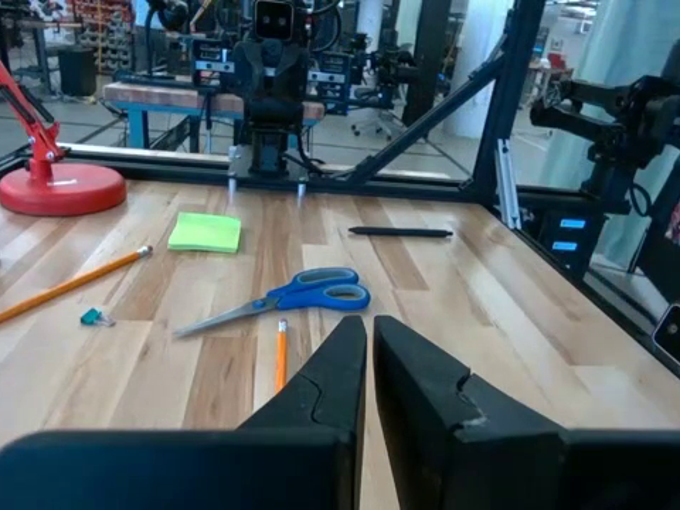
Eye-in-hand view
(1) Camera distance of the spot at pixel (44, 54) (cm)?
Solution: Estimated at 516.6 cm.
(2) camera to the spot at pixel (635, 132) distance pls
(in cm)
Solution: It's about 71.8 cm away.
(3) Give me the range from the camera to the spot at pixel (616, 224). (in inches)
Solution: Depth: 105.8 in.
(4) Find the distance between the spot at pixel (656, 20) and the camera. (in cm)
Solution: The depth is 234.4 cm.
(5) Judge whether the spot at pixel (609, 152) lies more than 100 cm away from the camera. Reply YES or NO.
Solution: NO.
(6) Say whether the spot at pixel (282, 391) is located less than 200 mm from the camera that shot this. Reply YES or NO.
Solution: YES.
